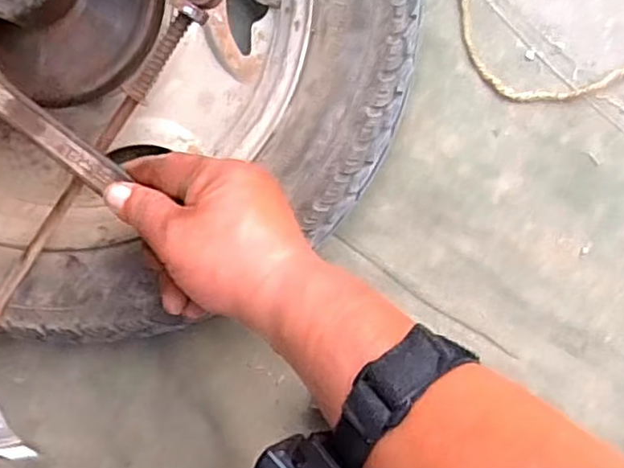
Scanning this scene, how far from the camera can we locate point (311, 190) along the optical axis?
396 mm

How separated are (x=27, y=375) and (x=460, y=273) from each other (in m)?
0.328

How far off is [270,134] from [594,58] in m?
0.238

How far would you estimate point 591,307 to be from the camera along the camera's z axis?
1.479ft

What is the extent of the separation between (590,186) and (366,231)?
0.163m

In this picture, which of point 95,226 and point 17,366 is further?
point 17,366

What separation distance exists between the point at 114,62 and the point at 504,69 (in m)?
0.258

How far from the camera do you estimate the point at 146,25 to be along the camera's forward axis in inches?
15.39

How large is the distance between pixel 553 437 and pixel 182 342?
0.320m

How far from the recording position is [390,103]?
39.4 centimetres

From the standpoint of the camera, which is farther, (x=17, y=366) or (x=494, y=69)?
(x=17, y=366)

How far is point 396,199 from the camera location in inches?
17.94

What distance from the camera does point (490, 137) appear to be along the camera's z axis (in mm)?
450

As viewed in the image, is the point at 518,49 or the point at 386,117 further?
the point at 518,49

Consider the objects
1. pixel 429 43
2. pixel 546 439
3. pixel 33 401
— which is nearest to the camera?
pixel 546 439

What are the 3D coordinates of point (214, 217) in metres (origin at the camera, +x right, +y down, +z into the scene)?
(-0.047, -0.008, 0.324)

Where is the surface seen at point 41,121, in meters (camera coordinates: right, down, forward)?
(-0.149, -0.062, 0.374)

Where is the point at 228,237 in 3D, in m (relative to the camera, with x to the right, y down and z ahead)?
(-0.040, 0.002, 0.318)

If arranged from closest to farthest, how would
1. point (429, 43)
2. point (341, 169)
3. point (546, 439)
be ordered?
point (546, 439) < point (341, 169) < point (429, 43)

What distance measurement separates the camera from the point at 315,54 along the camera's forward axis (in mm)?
388

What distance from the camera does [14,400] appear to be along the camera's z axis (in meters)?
0.494

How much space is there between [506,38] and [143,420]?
0.382m

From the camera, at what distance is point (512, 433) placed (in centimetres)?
22.0
